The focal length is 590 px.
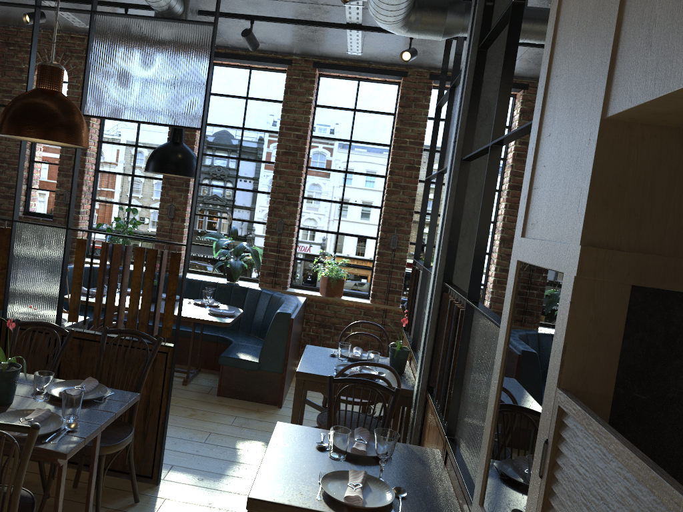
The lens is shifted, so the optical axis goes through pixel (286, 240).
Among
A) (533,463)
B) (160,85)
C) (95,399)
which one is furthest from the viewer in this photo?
(160,85)

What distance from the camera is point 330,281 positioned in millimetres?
6213

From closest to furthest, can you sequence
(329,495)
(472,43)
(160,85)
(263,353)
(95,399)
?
(329,495) → (95,399) → (472,43) → (160,85) → (263,353)

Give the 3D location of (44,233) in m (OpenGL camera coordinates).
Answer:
(-1.43, 0.05, -3.49)

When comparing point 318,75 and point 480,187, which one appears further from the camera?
point 318,75

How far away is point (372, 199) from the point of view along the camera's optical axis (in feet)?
21.3

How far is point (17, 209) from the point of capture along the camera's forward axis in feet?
11.5

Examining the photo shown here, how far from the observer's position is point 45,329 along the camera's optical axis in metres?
3.21

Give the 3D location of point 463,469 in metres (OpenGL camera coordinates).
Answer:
(0.67, -0.85, -2.20)

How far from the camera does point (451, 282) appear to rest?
3.18m

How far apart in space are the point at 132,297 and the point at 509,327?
227 cm

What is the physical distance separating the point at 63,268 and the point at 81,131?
1286 mm

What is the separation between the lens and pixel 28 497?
7.59ft

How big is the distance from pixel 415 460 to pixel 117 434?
151 cm

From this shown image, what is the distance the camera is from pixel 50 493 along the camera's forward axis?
320 centimetres

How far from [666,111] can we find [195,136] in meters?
5.59

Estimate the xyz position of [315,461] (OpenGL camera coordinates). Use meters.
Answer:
(0.12, -0.88, -2.34)

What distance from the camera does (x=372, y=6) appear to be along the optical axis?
11.2 ft

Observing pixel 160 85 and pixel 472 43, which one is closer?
pixel 472 43

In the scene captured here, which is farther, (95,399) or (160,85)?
(160,85)

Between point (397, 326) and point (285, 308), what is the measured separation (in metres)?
1.58

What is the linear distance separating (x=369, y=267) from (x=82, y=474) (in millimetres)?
3875

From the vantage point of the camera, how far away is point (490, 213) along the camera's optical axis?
2.46m
